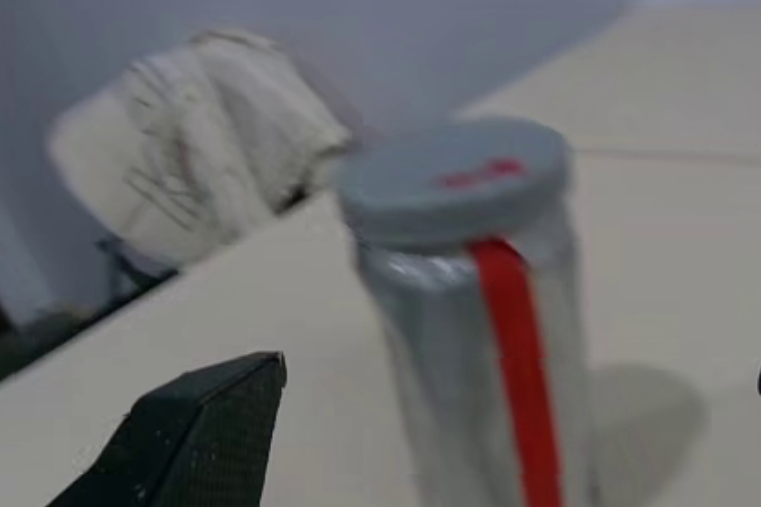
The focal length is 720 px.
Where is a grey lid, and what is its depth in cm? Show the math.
Position in the image: (462, 182)
Edge pixels: (342, 206), (568, 161)
Size in the image = sqrt((568 - 342)^2 + (206 - 161)^2) = 230 px
Physical size: about 4.7 cm
Distance = focal length * physical size / size in the image = 720 * 4.7 / 230 = 14.7 cm
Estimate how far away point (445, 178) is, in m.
0.147
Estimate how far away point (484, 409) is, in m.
0.154
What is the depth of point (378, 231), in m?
0.145
